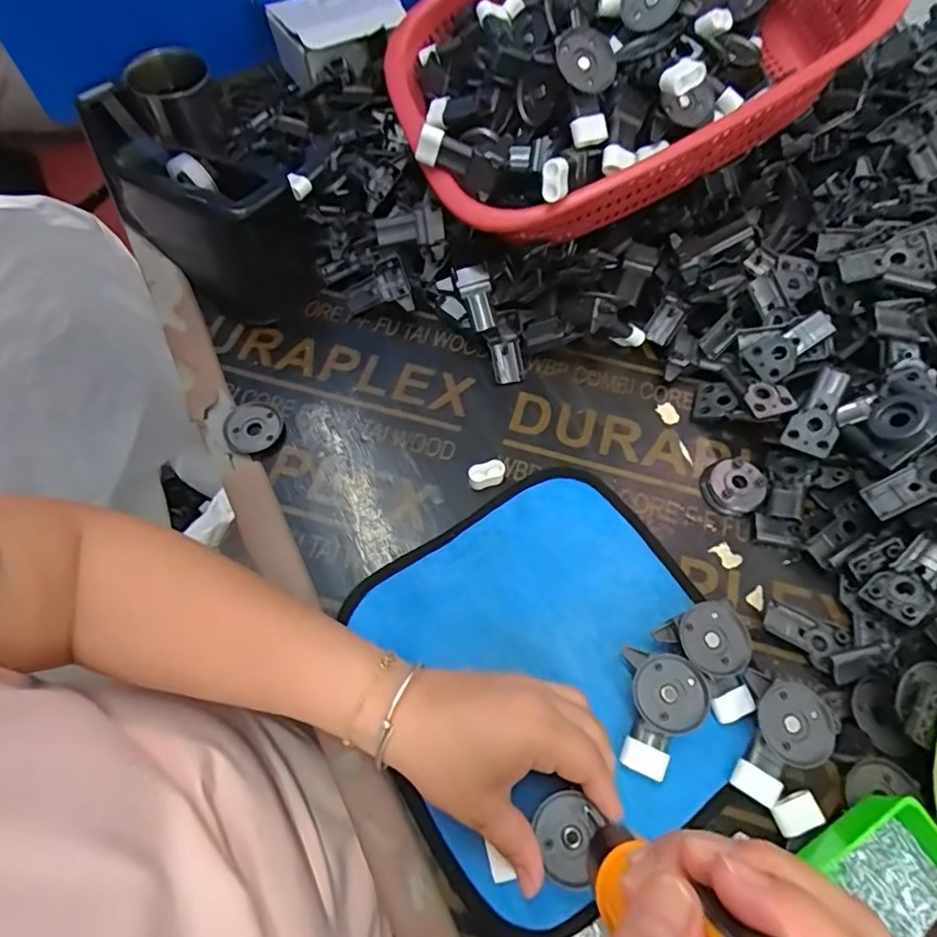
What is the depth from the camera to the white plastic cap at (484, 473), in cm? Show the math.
Edge pixels: (468, 480), (506, 469)
Real size across the view ≈ 2.8 cm
Size in pixels = sqrt((506 - 468)^2 + (480 - 469)^2) = 40 px
Focal length ≈ 570 px
Depth = focal length * real size / size in pixels = 570 * 2.8 / 40 = 39.9 cm
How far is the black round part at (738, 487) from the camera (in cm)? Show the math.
Edge pixels: (699, 487), (769, 487)
Real size across the view ≈ 5.1 cm
Size in pixels = 769 - 699 = 70 px
Depth = focal length * real size / size in pixels = 570 * 5.1 / 70 = 41.5 cm
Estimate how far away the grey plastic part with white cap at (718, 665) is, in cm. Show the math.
Edge pixels: (679, 615), (753, 711)
Real size across the view ≈ 7.4 cm
Size in pixels = sqrt((753 - 679)^2 + (711 - 615)^2) = 121 px
Depth = focal length * real size / size in pixels = 570 * 7.4 / 121 = 34.9 cm
